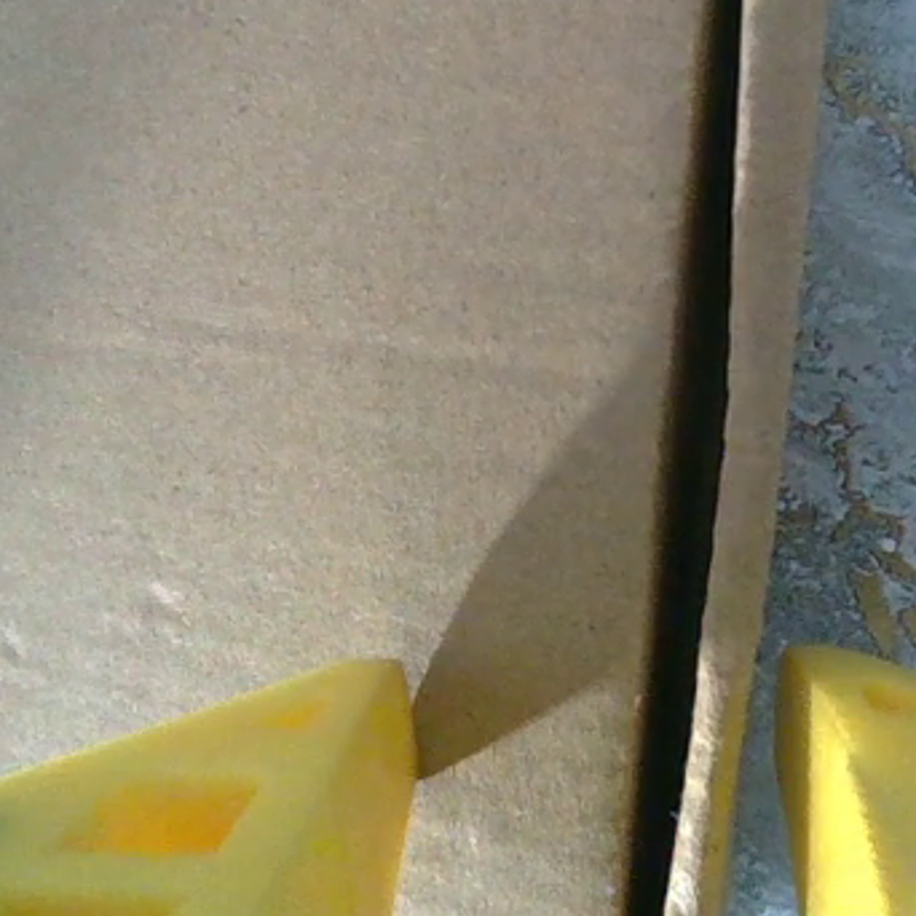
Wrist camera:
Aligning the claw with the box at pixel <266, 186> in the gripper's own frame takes 0.03 m to the left and 0.04 m up.
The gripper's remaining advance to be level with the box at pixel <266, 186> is 0.04 m.
